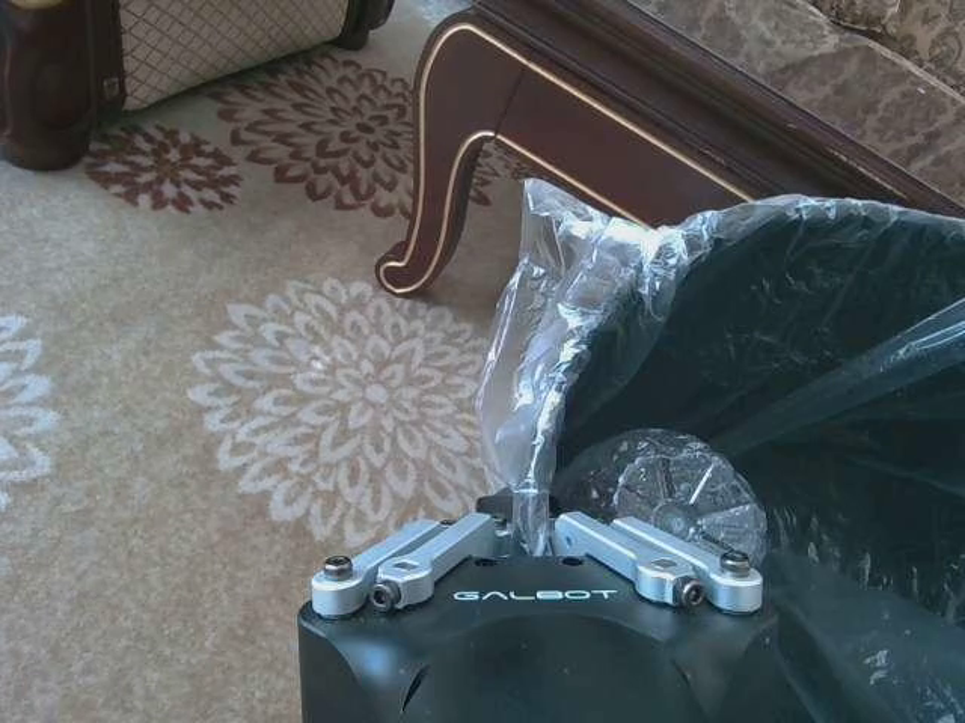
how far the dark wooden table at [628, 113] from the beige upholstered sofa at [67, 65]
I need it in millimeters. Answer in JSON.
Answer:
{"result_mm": 696}
